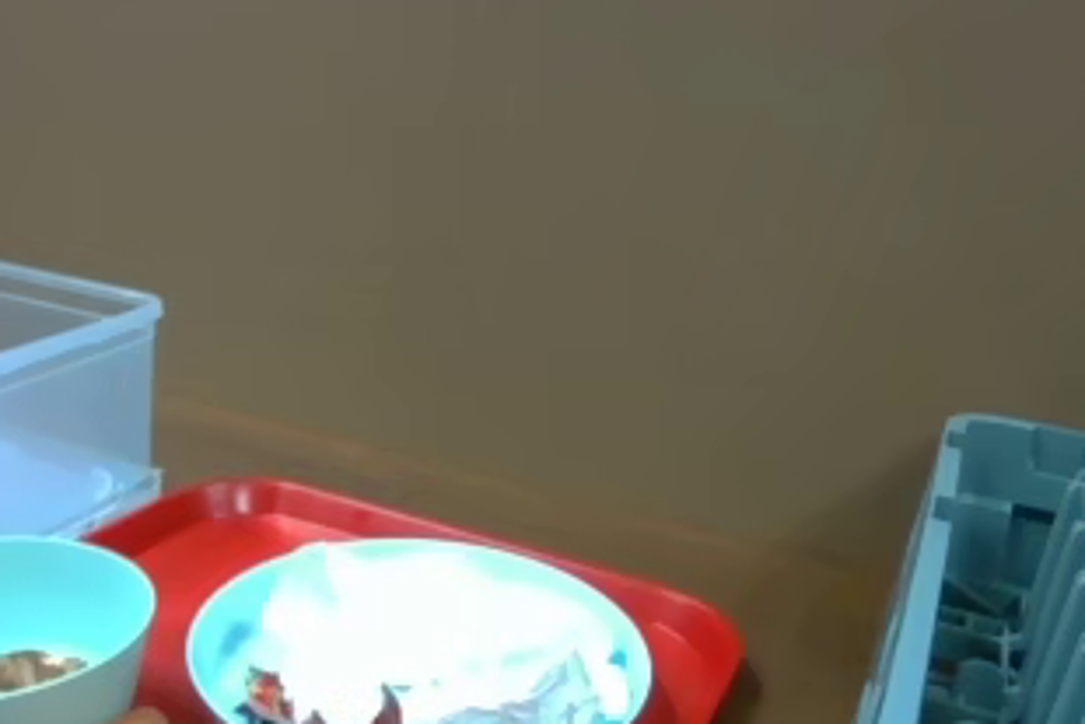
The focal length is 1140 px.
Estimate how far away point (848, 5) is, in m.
0.527
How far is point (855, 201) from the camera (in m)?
0.558
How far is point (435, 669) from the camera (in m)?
0.420
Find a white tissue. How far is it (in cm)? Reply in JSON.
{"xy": [467, 683], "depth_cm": 39.2}
